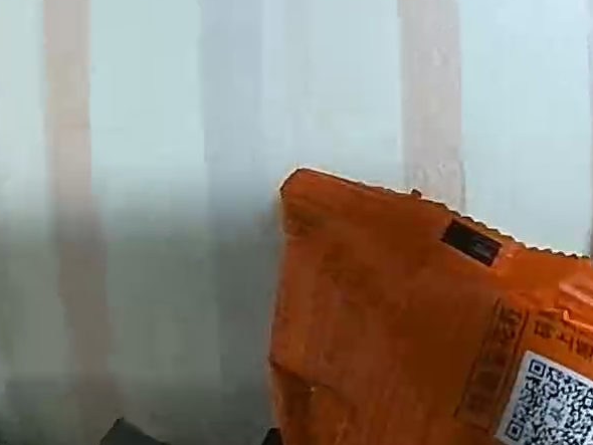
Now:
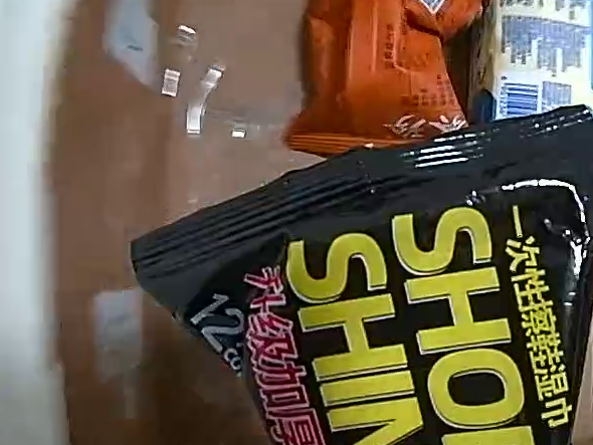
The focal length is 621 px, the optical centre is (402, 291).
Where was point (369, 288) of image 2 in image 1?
moved
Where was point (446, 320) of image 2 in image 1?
moved
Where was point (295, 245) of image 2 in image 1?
moved
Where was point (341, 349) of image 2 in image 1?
moved
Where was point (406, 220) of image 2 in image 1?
moved
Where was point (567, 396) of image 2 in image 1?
moved
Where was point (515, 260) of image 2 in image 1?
moved
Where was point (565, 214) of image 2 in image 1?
moved
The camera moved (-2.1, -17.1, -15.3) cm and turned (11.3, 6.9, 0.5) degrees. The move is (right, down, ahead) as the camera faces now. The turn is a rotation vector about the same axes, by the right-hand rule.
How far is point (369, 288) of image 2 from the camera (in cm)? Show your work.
Same point in image 1: it moved, so can't triangulate
Depth by eye ≈ 8.7 cm
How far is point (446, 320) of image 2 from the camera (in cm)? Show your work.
Same point in image 1: it moved, so can't triangulate
Depth by eye ≈ 8.7 cm
